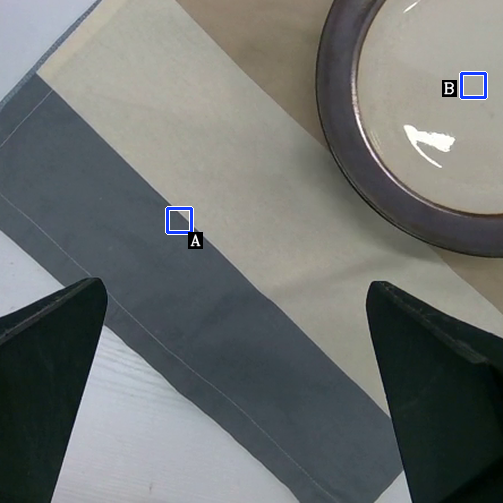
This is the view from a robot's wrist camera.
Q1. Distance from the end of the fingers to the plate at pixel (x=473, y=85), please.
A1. 9.4 inches

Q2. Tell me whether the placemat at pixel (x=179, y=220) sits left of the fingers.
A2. yes

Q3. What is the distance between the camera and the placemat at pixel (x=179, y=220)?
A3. 12.8 inches

